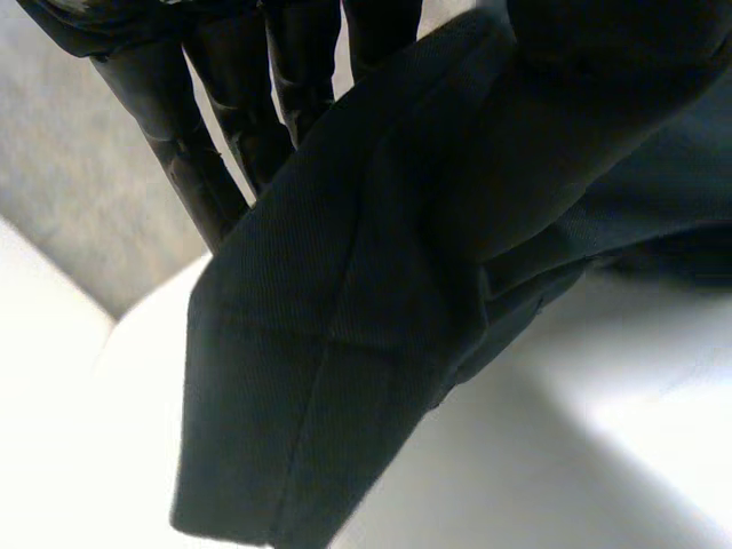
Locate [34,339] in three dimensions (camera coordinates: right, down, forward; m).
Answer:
(-0.344, 0.063, 0.460)

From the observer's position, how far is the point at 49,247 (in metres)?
0.574

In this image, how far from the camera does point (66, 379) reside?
46.1cm

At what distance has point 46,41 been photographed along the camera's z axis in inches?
19.58

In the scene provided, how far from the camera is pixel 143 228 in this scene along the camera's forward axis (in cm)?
59.7

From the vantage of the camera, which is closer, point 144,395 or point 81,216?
point 144,395

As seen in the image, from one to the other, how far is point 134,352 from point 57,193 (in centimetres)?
23.9

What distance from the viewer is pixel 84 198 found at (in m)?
0.565

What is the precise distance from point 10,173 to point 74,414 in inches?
12.25

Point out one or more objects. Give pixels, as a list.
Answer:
- cloth (343, 343)

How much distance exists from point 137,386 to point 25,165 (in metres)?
0.324

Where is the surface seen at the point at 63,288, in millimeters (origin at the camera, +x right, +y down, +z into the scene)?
(-383, 13, 562)

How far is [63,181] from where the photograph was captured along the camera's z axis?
552mm

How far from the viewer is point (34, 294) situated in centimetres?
50.8

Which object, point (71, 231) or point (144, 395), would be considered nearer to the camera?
point (144, 395)

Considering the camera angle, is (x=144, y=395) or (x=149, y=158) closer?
(x=144, y=395)

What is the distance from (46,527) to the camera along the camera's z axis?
0.327 meters

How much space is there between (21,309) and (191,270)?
193 millimetres
